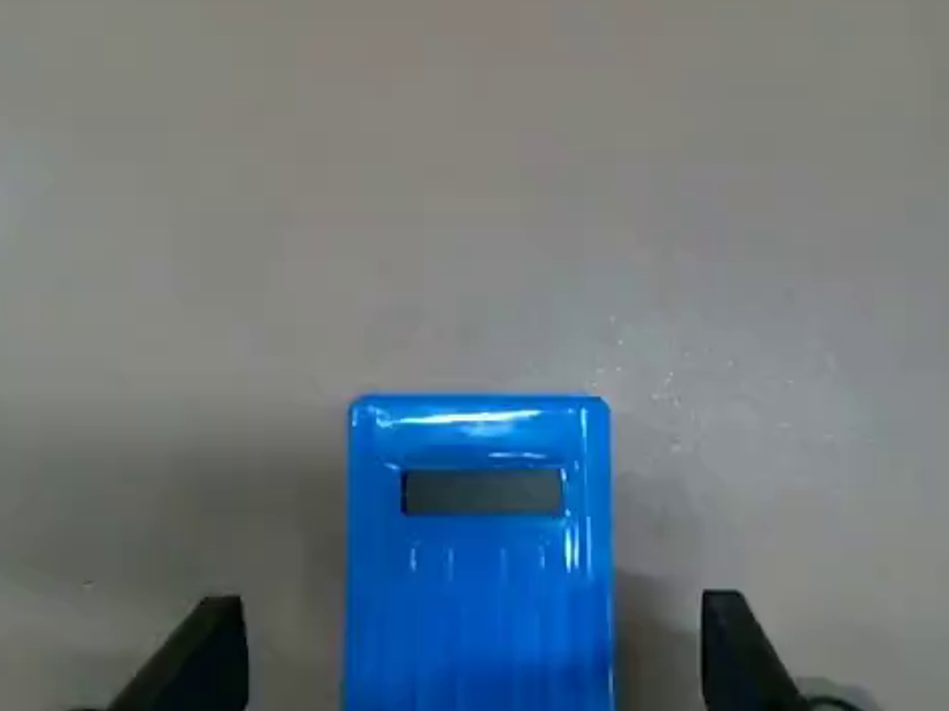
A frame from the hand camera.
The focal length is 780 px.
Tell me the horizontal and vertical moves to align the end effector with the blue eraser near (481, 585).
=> right: 0.1 cm, up: 1.0 cm
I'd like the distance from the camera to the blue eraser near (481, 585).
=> 14.0 cm
